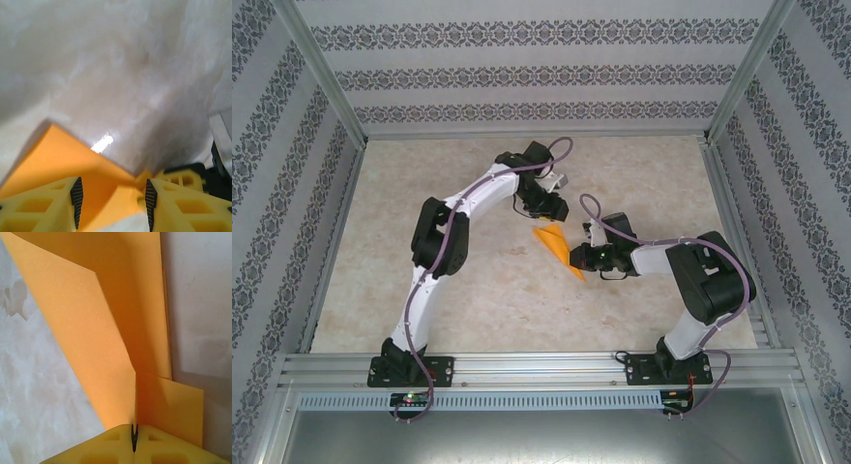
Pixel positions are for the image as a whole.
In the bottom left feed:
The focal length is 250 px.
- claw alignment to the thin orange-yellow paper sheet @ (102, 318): 1.2 cm left and 4.2 cm up
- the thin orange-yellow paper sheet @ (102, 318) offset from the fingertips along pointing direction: 1.7 cm
